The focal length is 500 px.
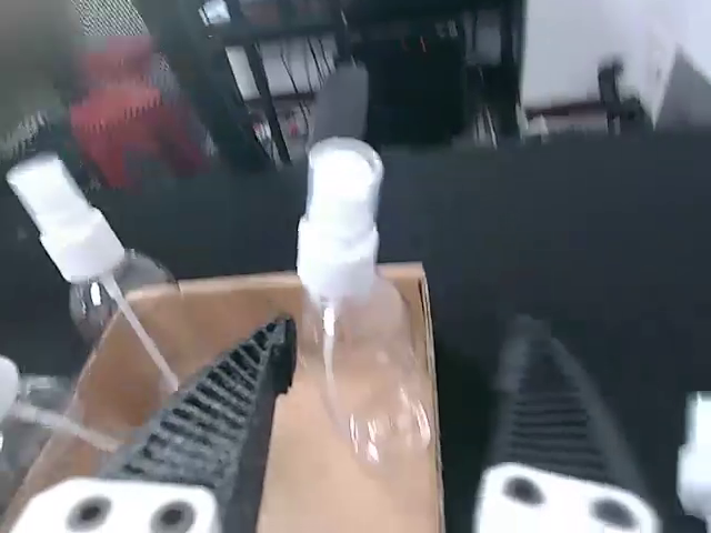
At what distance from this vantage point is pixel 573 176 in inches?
12.52

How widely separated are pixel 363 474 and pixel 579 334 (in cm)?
11.9

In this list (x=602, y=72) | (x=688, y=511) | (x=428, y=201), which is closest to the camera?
(x=688, y=511)

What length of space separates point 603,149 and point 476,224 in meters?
0.101

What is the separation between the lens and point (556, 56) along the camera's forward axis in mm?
1594

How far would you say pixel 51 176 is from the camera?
0.579ft

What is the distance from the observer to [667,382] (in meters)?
0.214

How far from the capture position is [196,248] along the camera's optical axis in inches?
14.25

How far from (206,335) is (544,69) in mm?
1671

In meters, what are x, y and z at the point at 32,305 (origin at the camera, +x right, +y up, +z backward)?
(-0.230, -0.032, -0.368)

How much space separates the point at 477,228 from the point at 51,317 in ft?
0.966

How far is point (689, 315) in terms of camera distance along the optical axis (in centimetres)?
23.2

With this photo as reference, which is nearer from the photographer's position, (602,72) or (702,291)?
(702,291)

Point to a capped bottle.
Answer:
[361, 378]

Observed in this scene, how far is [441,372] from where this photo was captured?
0.244 meters

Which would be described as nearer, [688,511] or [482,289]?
[688,511]

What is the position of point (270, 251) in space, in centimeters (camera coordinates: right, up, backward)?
(-5.3, 0.7, -34.0)

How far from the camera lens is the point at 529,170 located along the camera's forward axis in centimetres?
33.3
